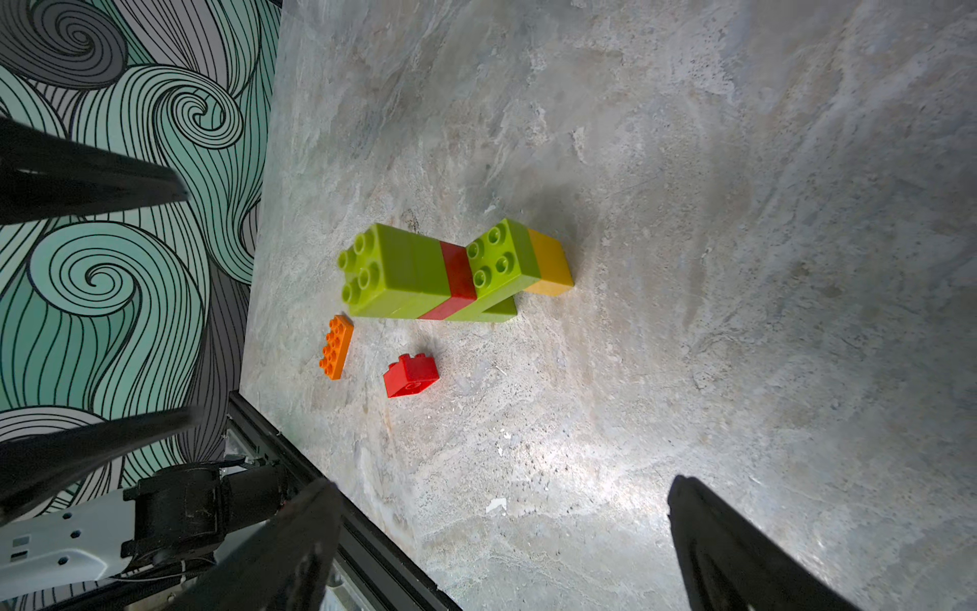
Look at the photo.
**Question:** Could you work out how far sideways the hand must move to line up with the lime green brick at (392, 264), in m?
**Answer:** left 0.050

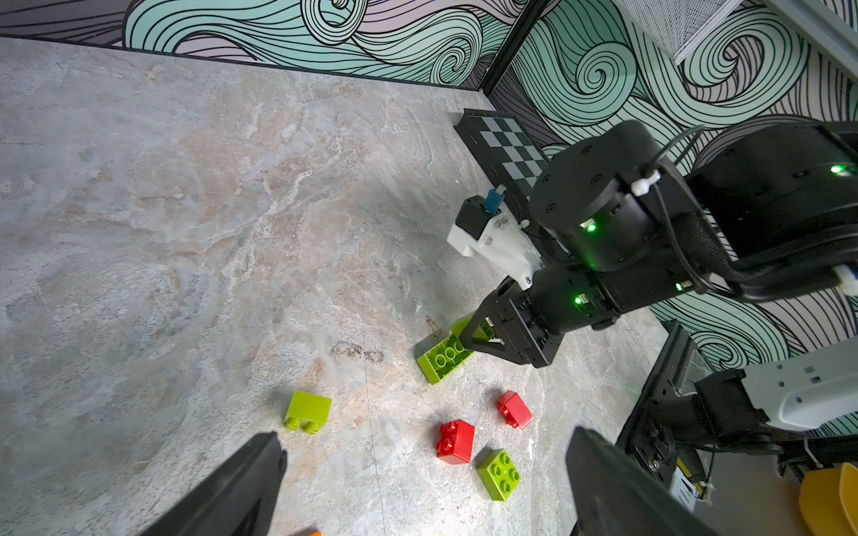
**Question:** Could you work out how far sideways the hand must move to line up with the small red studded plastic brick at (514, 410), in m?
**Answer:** right 0.102

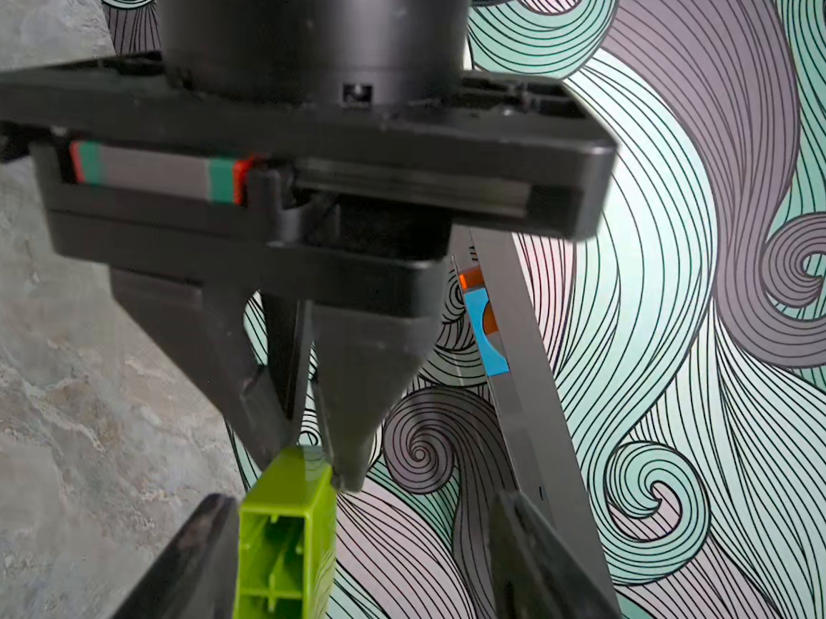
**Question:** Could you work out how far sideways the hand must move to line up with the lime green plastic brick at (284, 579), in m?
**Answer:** left 0.016

